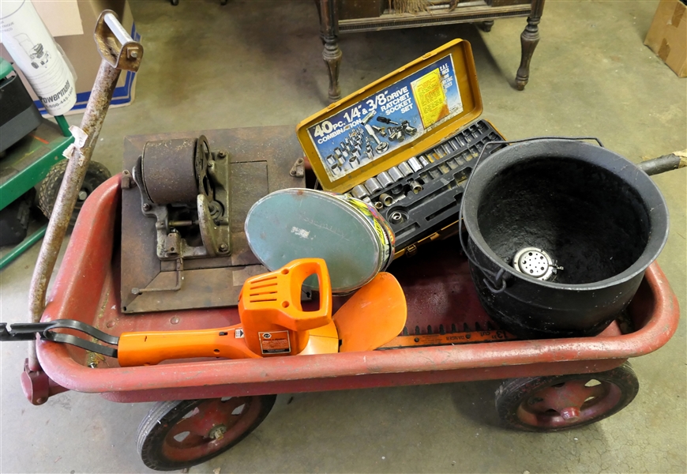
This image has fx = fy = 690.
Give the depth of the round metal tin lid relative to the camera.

Roughly 116 centimetres from the viewpoint.

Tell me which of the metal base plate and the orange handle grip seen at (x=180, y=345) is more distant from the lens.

The metal base plate is the farther one.

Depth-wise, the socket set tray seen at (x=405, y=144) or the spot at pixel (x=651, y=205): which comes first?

The spot at pixel (x=651, y=205).

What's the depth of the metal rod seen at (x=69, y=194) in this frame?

Its depth is about 118 centimetres.

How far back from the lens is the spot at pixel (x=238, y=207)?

Somewhere near 132 centimetres.

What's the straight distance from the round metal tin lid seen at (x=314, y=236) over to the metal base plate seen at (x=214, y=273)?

That's roughly 24 centimetres.

